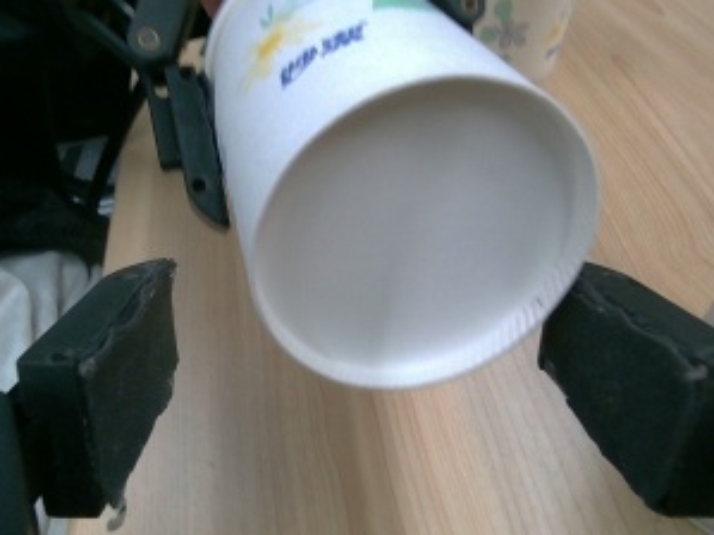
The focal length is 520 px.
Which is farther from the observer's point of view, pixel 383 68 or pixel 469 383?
pixel 469 383

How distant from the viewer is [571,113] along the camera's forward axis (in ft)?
1.09

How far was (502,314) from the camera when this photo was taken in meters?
0.10

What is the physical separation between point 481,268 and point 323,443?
15.4cm

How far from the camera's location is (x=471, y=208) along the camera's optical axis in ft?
0.28

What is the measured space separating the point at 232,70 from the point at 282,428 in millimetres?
168

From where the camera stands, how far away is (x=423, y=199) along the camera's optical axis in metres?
0.08

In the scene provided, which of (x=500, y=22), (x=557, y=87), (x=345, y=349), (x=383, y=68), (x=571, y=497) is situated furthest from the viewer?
(x=557, y=87)

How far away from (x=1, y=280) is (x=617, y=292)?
0.28 m

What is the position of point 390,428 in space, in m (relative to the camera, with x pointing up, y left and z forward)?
(-0.068, -0.014, 0.223)

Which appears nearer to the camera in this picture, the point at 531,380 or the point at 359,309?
the point at 359,309

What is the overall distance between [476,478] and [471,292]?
5.53 inches

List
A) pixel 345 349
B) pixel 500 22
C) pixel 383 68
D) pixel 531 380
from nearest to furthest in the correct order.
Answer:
pixel 383 68 → pixel 345 349 → pixel 531 380 → pixel 500 22

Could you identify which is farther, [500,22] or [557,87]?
[557,87]

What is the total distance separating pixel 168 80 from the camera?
0.12 meters

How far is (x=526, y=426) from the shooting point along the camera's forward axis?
21.8cm

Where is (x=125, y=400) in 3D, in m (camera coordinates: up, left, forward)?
(-0.019, 0.034, 0.073)

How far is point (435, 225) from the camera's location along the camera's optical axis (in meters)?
0.09

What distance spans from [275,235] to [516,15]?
0.29 metres

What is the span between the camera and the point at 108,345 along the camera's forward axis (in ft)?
0.22

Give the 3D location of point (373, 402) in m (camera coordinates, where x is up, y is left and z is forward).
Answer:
(-0.059, -0.007, 0.230)

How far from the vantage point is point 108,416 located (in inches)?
2.69
